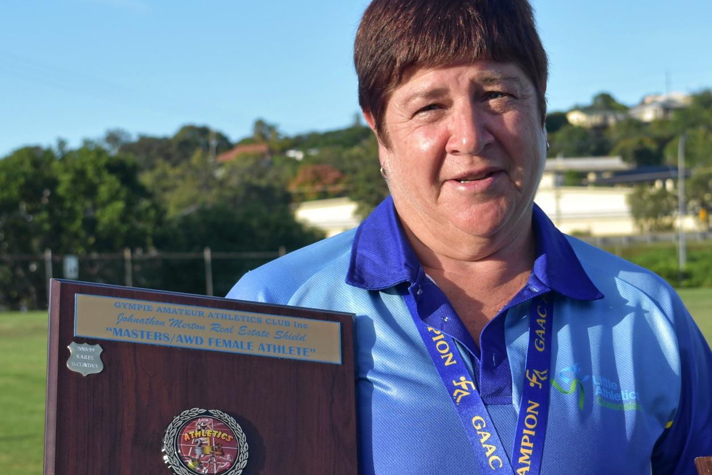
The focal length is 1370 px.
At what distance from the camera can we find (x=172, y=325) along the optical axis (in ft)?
6.62

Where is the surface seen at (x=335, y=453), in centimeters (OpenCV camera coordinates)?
(-3, 32, 202)

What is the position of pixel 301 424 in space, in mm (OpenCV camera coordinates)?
(-81, 279, 2034)

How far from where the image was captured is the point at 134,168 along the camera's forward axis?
181ft

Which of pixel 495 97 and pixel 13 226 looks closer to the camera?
pixel 495 97

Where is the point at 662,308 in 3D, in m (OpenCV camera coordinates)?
(0.51, 0.12, 2.26)

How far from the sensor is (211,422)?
2004 millimetres

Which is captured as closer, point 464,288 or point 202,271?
point 464,288

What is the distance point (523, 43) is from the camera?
2.20m

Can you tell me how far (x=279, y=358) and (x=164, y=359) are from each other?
0.56 ft

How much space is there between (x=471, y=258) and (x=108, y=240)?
50.9 meters

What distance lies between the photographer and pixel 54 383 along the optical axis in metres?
1.92

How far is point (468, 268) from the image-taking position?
226cm

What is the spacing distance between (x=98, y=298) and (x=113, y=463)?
24cm

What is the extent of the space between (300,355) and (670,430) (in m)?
0.64

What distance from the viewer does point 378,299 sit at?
86.1 inches

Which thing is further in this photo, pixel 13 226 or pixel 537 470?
pixel 13 226

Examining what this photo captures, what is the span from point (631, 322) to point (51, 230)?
50555 mm

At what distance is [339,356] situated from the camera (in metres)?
2.08

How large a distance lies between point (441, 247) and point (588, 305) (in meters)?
0.26

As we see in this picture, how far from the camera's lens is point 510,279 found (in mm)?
2264
